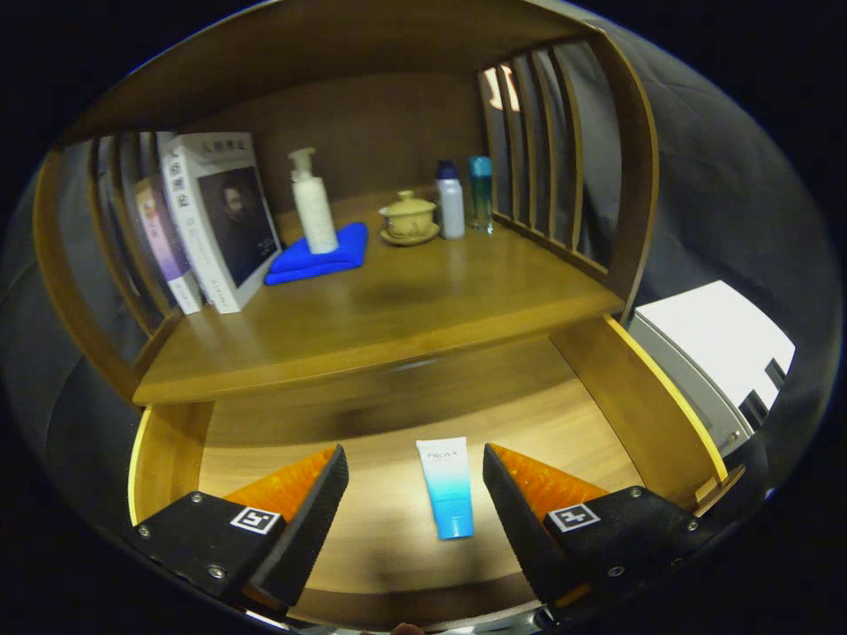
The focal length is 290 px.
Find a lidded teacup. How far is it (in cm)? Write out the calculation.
Pixel: (408, 216)
Endpoints: (383, 220), (433, 216)
Size in the image = √((433 - 383)² + (220 - 216)²) = 50 px
Physical size ≈ 6.7 cm
Depth = focal length × physical size / size in the image = 290 × 6.7 / 50 = 38.9 cm
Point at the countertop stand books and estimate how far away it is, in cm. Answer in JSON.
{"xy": [213, 220], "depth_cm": 24.8}
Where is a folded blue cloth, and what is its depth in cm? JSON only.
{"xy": [321, 262], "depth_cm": 35.3}
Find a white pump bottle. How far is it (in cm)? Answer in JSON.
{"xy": [311, 203], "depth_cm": 33.5}
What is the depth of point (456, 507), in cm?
19.7
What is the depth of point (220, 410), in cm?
30.8
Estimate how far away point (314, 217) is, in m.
0.349
